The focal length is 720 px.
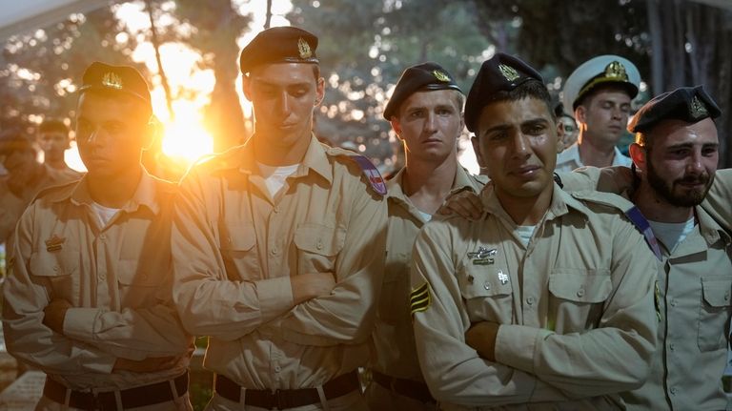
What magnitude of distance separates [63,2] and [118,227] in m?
1.86

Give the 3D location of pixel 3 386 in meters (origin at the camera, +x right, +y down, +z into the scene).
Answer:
(-2.85, 1.42, 5.65)

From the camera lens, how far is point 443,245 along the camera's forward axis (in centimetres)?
252

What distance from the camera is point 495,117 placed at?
8.27 ft

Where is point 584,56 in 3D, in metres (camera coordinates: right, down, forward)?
(3.65, -2.48, 12.00)

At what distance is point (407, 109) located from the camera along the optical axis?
11.1 ft

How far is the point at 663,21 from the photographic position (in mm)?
11039

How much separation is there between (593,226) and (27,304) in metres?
2.23

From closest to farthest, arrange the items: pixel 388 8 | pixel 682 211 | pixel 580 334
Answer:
1. pixel 580 334
2. pixel 682 211
3. pixel 388 8

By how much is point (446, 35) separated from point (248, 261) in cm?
1920

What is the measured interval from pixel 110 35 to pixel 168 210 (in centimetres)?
1324

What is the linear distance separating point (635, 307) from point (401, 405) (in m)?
1.18

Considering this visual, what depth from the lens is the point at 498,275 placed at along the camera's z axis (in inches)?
95.7

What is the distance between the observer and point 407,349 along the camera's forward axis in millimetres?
3055

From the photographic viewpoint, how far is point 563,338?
89.2 inches

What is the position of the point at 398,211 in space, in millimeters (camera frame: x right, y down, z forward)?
(149, 26, 3268)

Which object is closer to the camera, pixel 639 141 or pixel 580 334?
pixel 580 334

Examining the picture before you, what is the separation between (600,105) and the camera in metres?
4.38

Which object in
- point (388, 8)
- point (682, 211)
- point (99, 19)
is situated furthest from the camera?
point (388, 8)

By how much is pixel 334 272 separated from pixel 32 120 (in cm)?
1448

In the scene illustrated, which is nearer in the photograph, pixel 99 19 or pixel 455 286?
pixel 455 286

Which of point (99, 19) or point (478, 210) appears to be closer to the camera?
point (478, 210)

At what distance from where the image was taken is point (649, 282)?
93.7 inches
